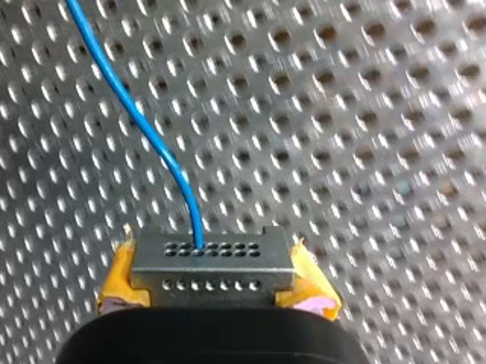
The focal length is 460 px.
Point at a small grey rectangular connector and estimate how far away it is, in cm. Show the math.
Position in the image: (233, 273)
Opposite edges: (132, 266), (292, 266)
Span in pixels = 292 - 132 = 160 px
Real span: about 4.3 cm
Distance from the camera = focal length * real span / span in pixels = 460 * 4.3 / 160 = 12.4 cm
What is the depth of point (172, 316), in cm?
8.6
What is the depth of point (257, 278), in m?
0.122
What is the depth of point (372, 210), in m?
0.238
